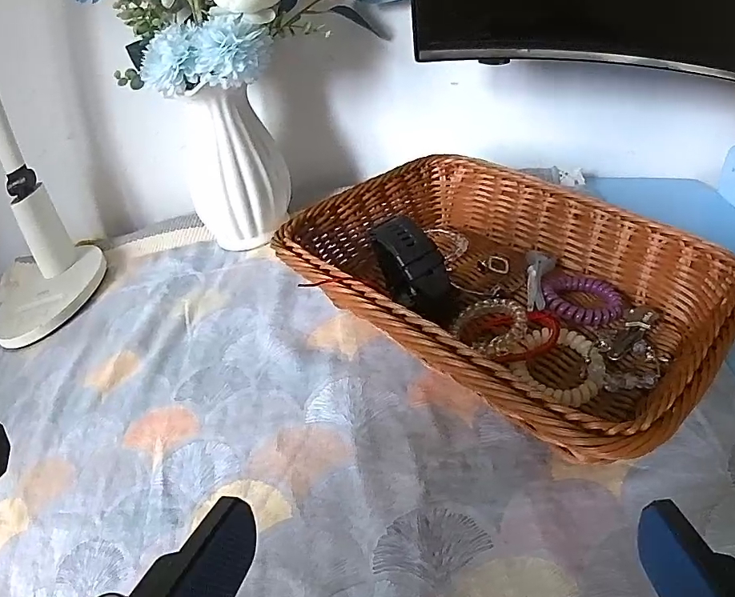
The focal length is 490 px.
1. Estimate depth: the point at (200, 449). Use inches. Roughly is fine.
11 in
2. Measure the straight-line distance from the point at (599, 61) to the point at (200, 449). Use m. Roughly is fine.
0.42 m
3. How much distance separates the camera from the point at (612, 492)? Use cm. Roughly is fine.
21 cm
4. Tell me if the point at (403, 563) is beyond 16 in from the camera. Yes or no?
no
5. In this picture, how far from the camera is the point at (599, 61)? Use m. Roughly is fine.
0.35 m
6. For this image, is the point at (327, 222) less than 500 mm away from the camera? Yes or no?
yes
